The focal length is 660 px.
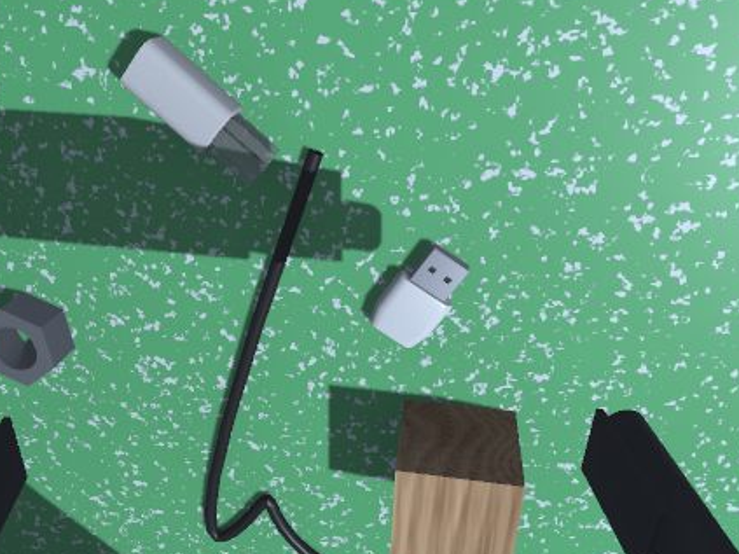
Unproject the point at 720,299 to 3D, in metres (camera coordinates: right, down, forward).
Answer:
(0.095, 0.006, 0.189)

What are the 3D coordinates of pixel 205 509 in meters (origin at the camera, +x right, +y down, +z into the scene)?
(-0.061, 0.087, 0.241)

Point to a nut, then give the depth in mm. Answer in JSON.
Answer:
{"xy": [11, 345], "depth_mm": 219}

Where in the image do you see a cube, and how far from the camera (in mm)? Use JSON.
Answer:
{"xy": [456, 488], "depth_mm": 183}

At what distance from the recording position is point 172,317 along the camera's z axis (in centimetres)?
21.3

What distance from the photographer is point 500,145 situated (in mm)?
179

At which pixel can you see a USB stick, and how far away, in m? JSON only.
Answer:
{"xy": [420, 297], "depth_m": 0.191}

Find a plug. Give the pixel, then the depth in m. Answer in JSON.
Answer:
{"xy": [198, 109], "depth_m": 0.169}

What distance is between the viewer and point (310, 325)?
20.8 cm

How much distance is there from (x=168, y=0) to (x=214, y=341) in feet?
0.339

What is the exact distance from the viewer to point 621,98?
17.1cm

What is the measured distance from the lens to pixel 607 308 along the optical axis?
19.4cm

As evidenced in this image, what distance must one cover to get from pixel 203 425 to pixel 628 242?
0.149m

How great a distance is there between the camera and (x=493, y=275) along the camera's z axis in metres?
0.194

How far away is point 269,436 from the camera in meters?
0.228

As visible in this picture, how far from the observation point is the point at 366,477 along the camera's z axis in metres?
0.230
